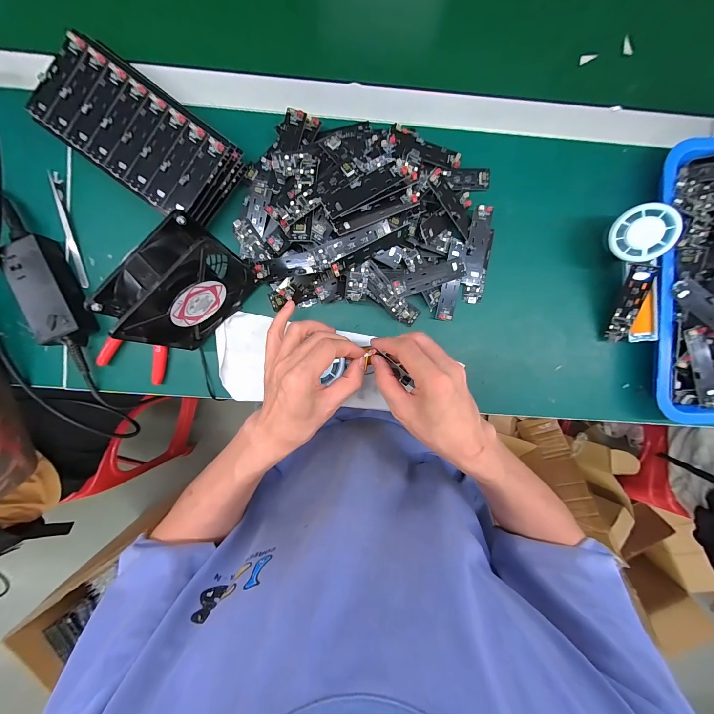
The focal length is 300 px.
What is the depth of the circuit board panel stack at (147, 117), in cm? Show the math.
Edge pixels: (48, 68), (228, 198)
True size ≈ 24.2 cm
Apparent size = √((228 − 48)² + (198 − 68)²) = 222 px
Depth = focal length × true size / apparent size = 300 × 24.2 / 222 = 32.7 cm
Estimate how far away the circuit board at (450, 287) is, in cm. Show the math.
Edge pixels: (461, 242), (443, 321)
True size ≈ 9.8 cm
Apparent size = √((461 − 443)² + (321 − 242)²) = 81 px
Depth = focal length × true size / apparent size = 300 × 9.8 / 81 = 36.3 cm
